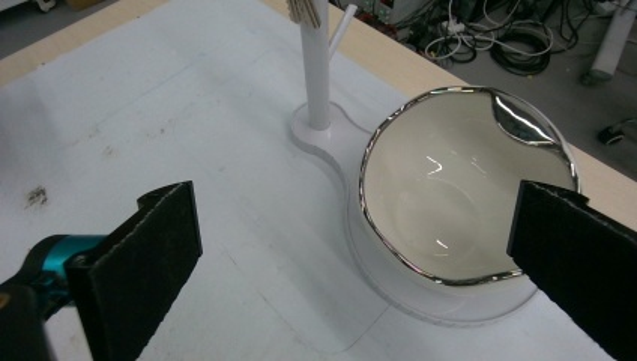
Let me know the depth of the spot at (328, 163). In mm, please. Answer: 311mm
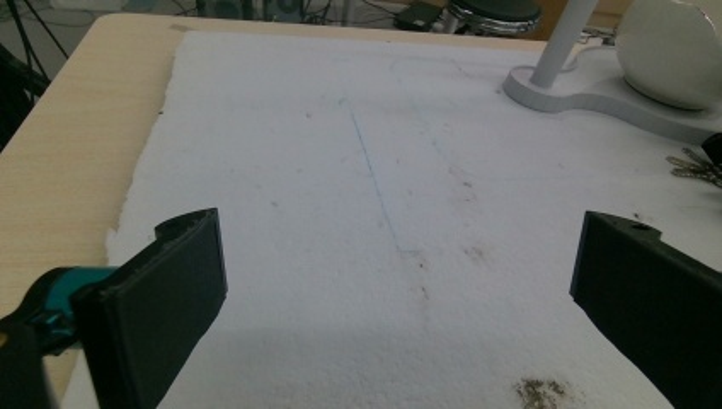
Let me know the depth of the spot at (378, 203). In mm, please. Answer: 216mm
